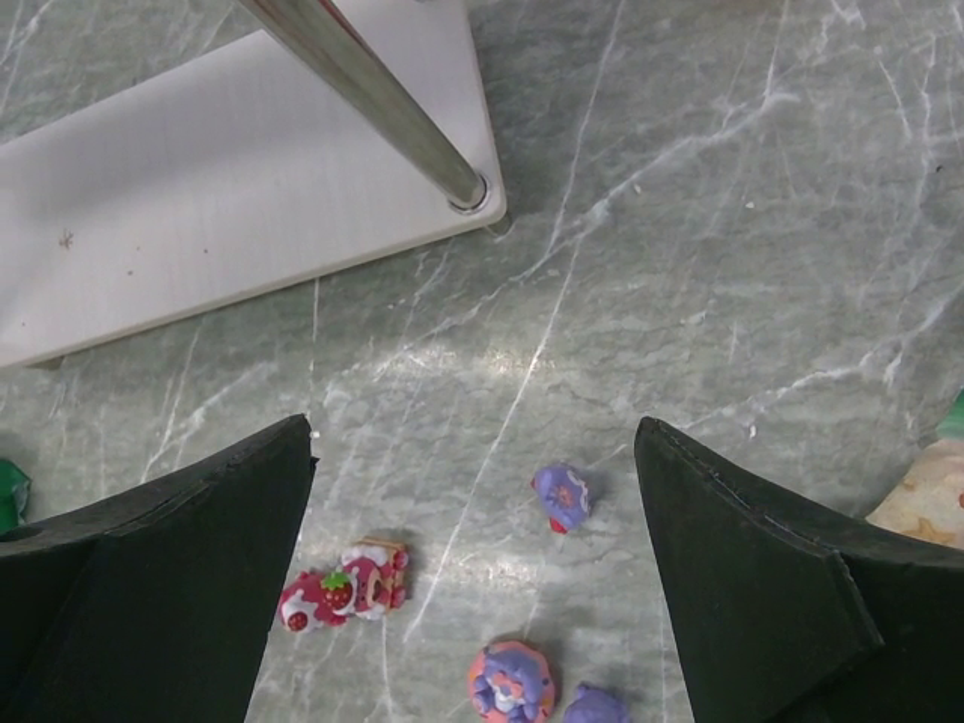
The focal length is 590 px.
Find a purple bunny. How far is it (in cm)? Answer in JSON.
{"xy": [561, 488], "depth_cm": 36.5}
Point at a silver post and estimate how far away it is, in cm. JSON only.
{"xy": [312, 29], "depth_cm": 20.7}
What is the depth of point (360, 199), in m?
0.414
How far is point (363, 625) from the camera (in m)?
0.459
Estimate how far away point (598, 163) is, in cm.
43.4
